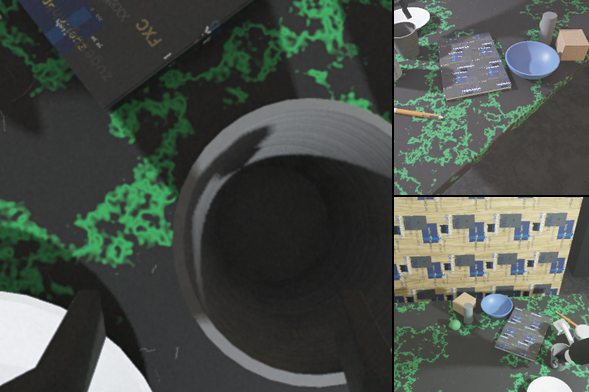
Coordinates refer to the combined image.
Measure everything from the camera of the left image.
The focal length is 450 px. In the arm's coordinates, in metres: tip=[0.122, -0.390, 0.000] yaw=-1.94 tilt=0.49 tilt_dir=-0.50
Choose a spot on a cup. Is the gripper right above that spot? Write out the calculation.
Cup: pixel (310, 236)
Going straight down, the gripper lands at: (217, 306)
Gap right in the picture ≈ 0.043 m
Gap up in the picture ≈ 0.016 m
Picture right, in the arm's axes = (cos(yaw), sin(yaw)) = (cos(-1.94), sin(-1.94)) = (-0.361, -0.933)
Picture up, in the arm's axes = (-sin(yaw), cos(yaw)) = (0.933, -0.361)
Move = gap right · picture right + gap up · picture up = 0.043 · (-0.361, -0.933) + 0.016 · (0.933, -0.361) = (-0.001, -0.046) m
Goal = tip + move = (0.122, -0.390) + (-0.001, -0.046) = (0.121, -0.436) m
Distance to move = √((-0.001)² + (-0.046)²) = 0.046 m
Lined up (within 0.02 m)? 0.046 ≥ 0.02, so no
